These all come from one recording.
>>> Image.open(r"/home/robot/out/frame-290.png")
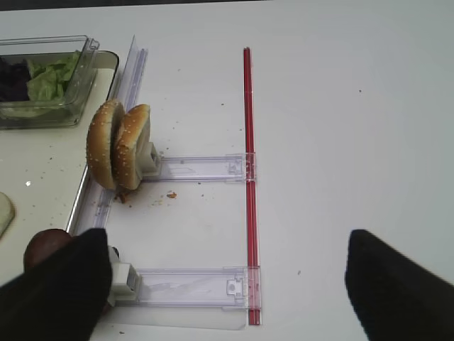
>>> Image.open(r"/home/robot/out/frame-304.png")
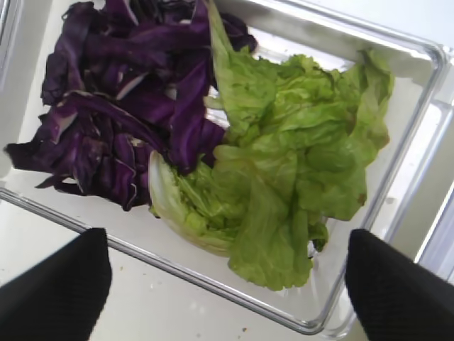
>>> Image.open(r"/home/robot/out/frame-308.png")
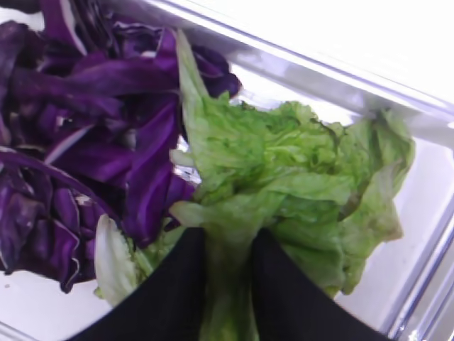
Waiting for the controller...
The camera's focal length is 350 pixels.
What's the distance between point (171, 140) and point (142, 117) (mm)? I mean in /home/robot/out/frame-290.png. I get 92 millimeters.
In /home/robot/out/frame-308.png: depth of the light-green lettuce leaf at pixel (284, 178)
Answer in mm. Depth: 127 millimeters.
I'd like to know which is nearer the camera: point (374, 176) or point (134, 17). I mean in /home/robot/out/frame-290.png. Point (374, 176) is closer to the camera.
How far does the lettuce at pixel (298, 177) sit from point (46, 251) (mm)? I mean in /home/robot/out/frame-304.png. Close to 178 millimeters.
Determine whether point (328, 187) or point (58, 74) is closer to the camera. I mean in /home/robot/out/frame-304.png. Should be point (328, 187).
